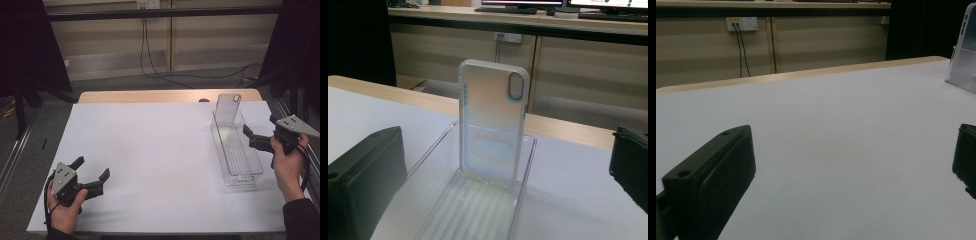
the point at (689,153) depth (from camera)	25.1 cm.
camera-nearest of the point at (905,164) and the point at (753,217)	The point at (753,217).
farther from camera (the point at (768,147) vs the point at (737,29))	The point at (737,29).
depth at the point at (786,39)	150.2 cm.
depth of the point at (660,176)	22.4 cm.
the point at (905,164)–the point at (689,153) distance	24.0 cm.
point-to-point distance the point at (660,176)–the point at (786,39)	141.5 cm.
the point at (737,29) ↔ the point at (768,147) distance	126.5 cm.
